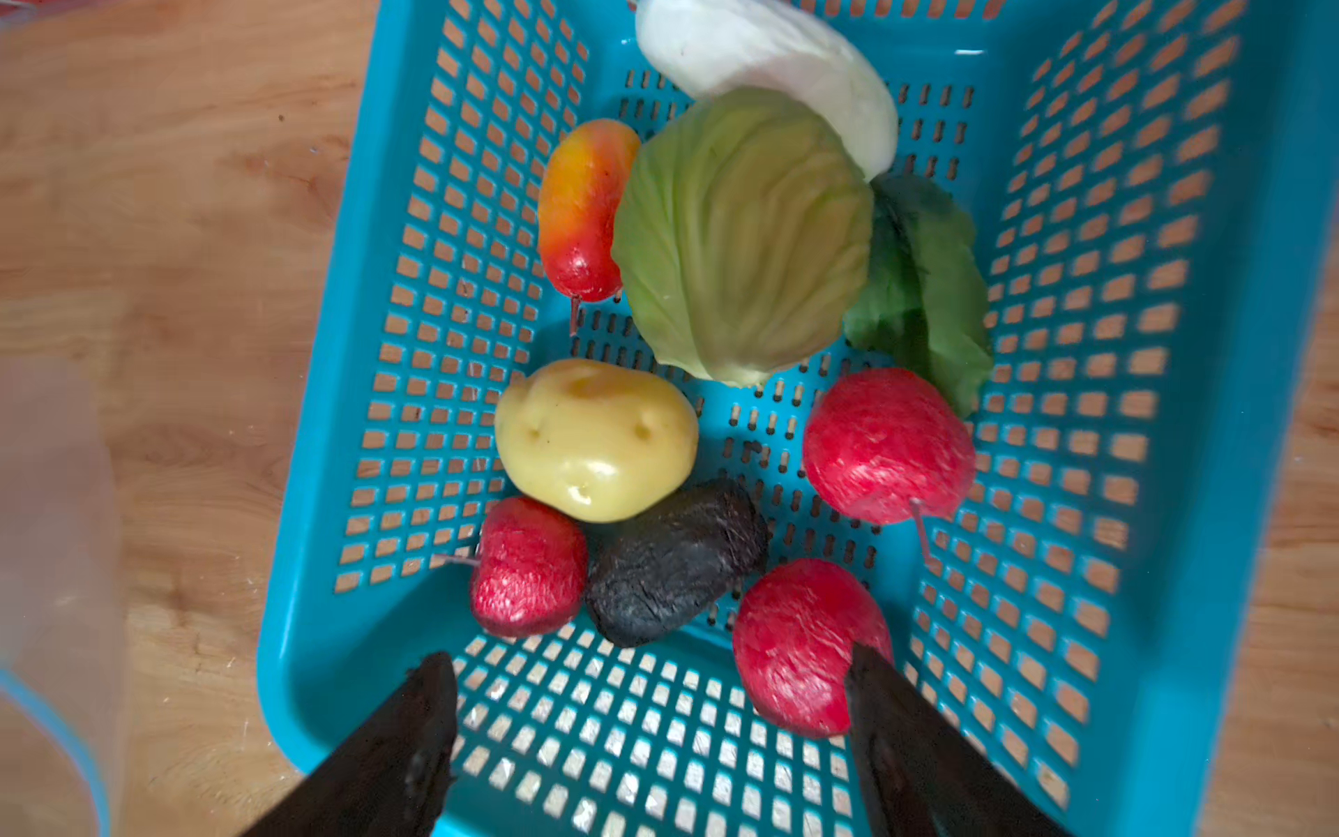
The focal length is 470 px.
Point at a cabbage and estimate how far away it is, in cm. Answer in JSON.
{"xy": [746, 210], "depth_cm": 14.2}
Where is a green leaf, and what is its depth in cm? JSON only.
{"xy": [918, 312], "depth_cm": 20.1}
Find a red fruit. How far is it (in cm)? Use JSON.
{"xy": [806, 612], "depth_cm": 17.3}
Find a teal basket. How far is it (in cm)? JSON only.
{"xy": [1123, 132], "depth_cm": 14.4}
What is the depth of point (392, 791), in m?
0.07
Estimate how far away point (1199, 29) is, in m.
0.13
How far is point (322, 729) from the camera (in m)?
0.17
